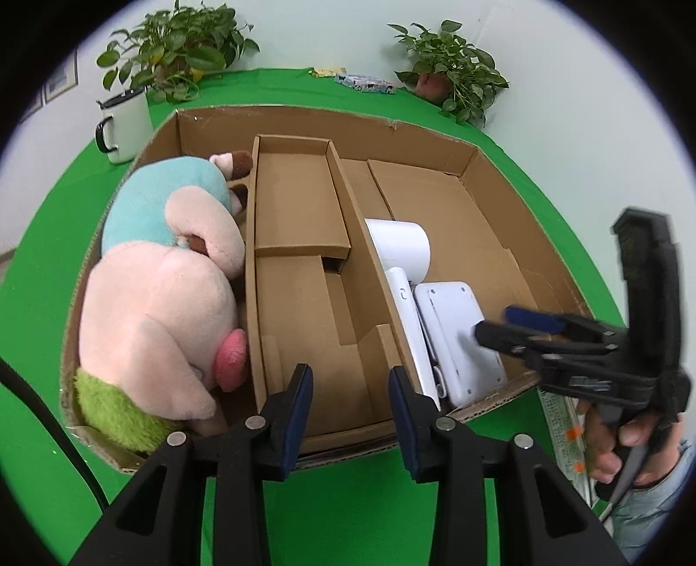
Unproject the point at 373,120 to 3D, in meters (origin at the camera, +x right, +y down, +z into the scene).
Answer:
(0.032, -0.233, 0.292)

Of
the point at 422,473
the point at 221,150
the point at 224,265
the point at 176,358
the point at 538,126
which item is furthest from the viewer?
the point at 538,126

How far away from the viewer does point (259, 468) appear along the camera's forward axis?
6.1cm

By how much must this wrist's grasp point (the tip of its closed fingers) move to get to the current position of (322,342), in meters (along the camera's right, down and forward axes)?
(-0.015, -0.009, 0.026)

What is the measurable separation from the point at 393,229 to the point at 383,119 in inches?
8.17

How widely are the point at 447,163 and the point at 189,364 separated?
429 mm

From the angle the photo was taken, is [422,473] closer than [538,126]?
Yes

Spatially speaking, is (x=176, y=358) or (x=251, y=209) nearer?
(x=176, y=358)

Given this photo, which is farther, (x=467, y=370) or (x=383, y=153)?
(x=383, y=153)

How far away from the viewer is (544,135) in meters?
0.524

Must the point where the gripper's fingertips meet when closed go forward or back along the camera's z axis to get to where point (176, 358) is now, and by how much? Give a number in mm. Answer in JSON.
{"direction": "back", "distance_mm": 45}

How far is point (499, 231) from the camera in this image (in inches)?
12.97

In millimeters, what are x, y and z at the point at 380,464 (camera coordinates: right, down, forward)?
(23, 117, 162)

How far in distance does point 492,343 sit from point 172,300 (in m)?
0.181

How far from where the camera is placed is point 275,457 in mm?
65

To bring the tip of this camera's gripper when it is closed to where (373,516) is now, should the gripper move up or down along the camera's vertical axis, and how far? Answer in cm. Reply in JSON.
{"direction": "down", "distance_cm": 11.7}

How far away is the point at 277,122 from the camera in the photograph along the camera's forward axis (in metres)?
0.264

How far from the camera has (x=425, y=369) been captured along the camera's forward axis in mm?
165

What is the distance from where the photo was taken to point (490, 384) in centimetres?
17.1

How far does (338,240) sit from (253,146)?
11.9 centimetres

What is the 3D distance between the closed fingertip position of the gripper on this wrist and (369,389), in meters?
0.027

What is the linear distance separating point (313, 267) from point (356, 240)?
3.6cm

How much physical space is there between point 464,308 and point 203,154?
13.71 inches

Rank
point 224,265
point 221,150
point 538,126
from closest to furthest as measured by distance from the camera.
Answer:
point 224,265 < point 221,150 < point 538,126

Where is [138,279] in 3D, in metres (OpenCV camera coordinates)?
(-0.090, -0.008, 0.088)

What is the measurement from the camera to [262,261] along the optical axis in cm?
17.1

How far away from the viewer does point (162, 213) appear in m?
0.103
